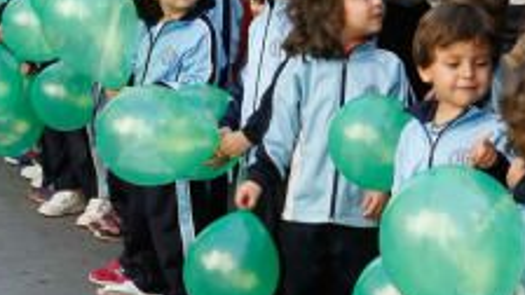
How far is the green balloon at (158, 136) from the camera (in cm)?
687.9
